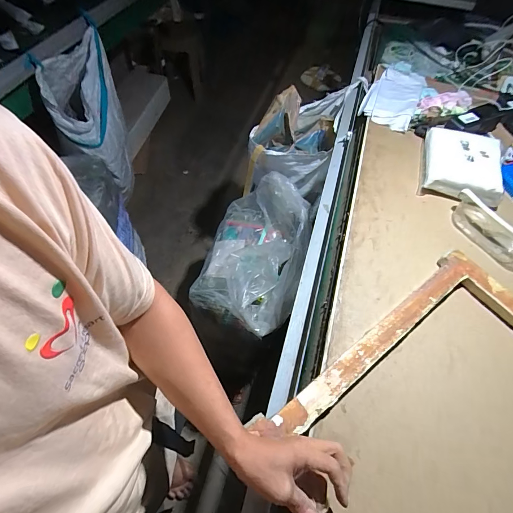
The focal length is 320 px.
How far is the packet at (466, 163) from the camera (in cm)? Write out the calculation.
Opposite edges: (421, 160), (501, 175)
True size ≈ 20.0 cm
Size in the image = sqrt((501 - 421)^2 + (175 - 160)^2) = 81 px
Depth = focal length * true size / size in the image = 320 * 20.0 / 81 = 79.0 cm
